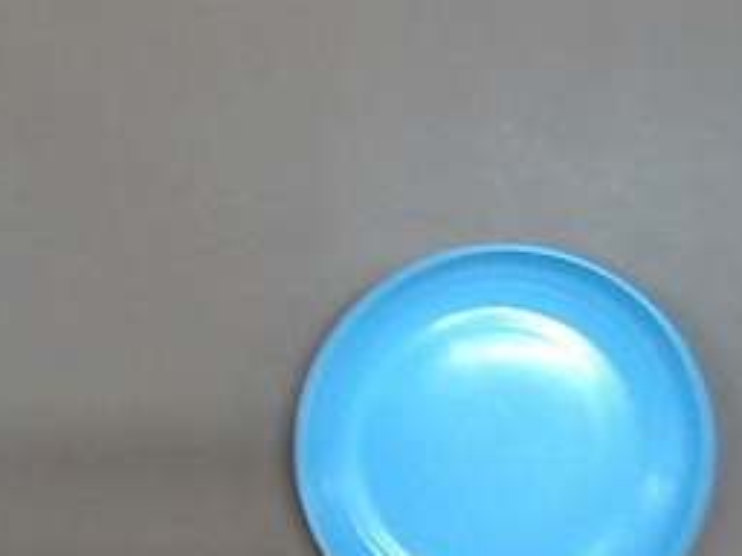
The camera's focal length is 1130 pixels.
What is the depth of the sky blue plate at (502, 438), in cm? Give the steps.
Actual size ≈ 19.9 cm
Edges: (297, 450), (714, 450)
Size in pixels = 714 − 297 = 417 px
Distance from the camera = focal length × actual size / size in pixels = 1130 × 19.9 / 417 = 53.9 cm
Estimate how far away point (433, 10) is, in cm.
54.5
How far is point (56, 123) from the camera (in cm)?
55.3
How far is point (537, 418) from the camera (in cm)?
55.3
